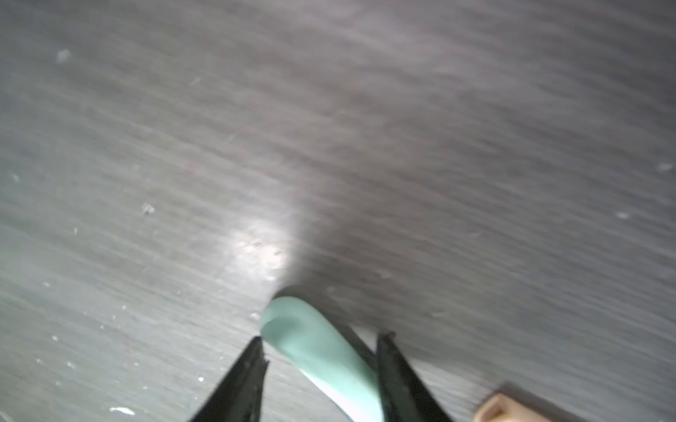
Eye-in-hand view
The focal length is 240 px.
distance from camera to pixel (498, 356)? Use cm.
8.7
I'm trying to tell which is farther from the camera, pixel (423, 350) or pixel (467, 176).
pixel (423, 350)
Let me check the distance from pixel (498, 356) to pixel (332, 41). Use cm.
11.4
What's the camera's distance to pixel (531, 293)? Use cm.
7.8
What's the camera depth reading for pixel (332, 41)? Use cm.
6.5
